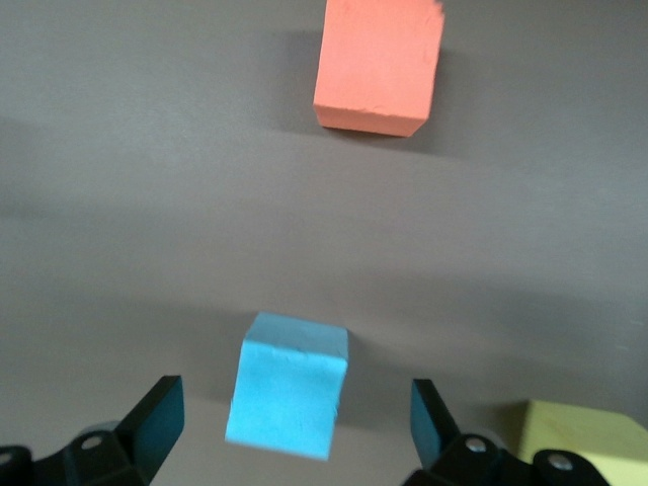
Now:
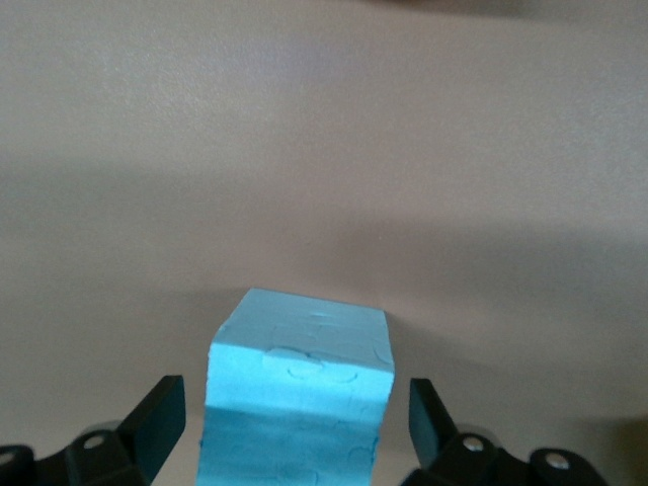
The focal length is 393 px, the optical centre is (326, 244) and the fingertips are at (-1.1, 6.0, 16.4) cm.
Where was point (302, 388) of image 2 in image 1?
[294, 370]
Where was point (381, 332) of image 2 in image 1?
[343, 340]
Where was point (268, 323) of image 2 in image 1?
[274, 332]
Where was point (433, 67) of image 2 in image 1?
[380, 179]
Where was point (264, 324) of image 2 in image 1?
[271, 332]
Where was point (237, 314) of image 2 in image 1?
[255, 326]
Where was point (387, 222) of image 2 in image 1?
[350, 271]
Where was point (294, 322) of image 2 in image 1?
[289, 333]
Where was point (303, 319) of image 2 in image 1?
[294, 331]
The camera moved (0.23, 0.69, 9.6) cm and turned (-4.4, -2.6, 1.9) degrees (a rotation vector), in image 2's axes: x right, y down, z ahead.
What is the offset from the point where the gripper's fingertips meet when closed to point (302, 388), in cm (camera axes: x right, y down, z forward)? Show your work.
In image 1: (294, 370)
Lens distortion: small
With the camera's turn undone = (294, 370) rotated by (4.4, 2.6, -1.9) degrees = (316, 338)
Disparity in y = 338 - 388 = -50 px
Pixels from centre = 338 - 244 = 94 px
Depth = (focal length · move down - pixels from centre · move ahead) / disparity = (393 · 0.69 - 94 · 9.6) / (-50) = (271.17 - 902.4) / (-50) = -631.23 / (-50) = 12.6 cm
Right of the camera = (x - centre x) · depth / focal length = (302 - 326) · 12.6 / 393 = -0.8 cm
Down from the camera = (y - centre y) · depth / focal length = (388 - 244) · 12.6 / 393 = 4.6 cm
From the fingertips = (right, down, depth) - fingertips = (-0.8, 4.6, 12.6) - (-1.1, 6.0, 16.4) = (0.3, -1.4, -3.8) cm
Between the fingers? maybe
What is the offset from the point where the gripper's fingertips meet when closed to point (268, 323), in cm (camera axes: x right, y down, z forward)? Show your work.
In image 1: (274, 332)
Lens distortion: small
With the camera's turn undone = (274, 332) rotated by (4.4, 2.6, -1.9) degrees = (295, 302)
Disparity in x = 295 - 268 = 27 px
Pixels from centre = 295 - 326 = -31 px
Depth = (focal length · move right - pixels from centre · move ahead) / disparity = (393 · 0.23 - (-31) · 9.6) / 27 = (90.39 - (-297.6)) / 27 = 387.99 / 27 = 14.4 cm
Right of the camera = (x - centre x) · depth / focal length = (268 - 326) · 14.4 / 393 = -2.1 cm
Down from the camera = (y - centre y) · depth / focal length = (323 - 244) · 14.4 / 393 = 2.9 cm
From the fingertips = (right, down, depth) - fingertips = (-2.1, 2.9, 14.4) - (-1.1, 6.0, 16.4) = (-1.0, -3.1, -2.0) cm
Between the fingers? no
